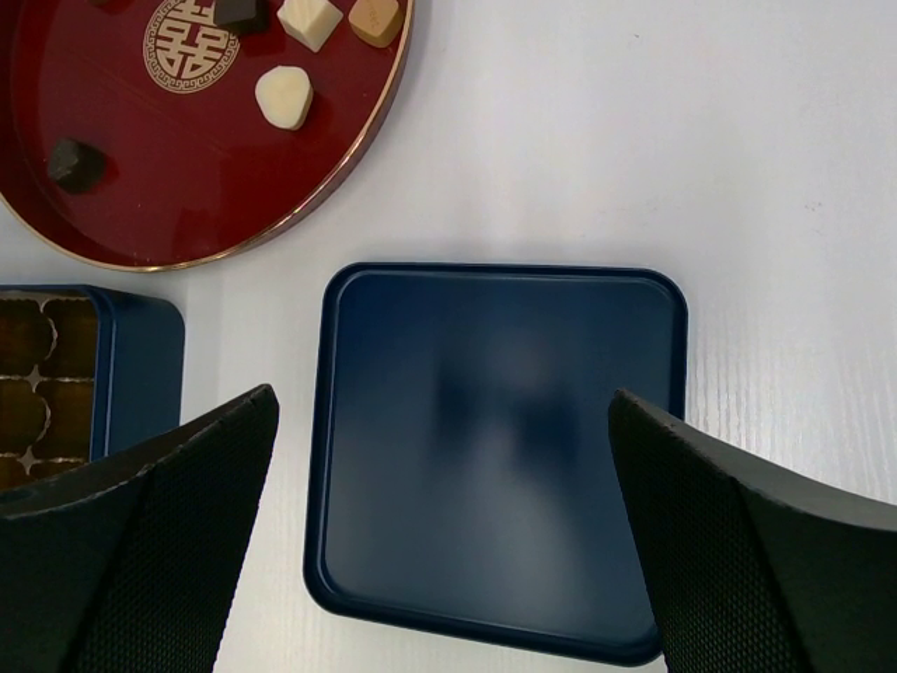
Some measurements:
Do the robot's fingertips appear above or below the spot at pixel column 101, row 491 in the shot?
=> above
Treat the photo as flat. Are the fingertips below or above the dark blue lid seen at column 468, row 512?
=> above
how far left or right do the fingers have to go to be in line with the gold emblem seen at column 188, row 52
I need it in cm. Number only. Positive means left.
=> 16.1
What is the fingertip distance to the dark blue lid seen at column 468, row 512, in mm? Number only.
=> 151
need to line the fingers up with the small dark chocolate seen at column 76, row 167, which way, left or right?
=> left
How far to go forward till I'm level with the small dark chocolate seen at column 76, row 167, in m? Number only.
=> 0.209
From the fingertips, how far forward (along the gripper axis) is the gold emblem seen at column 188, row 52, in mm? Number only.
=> 267
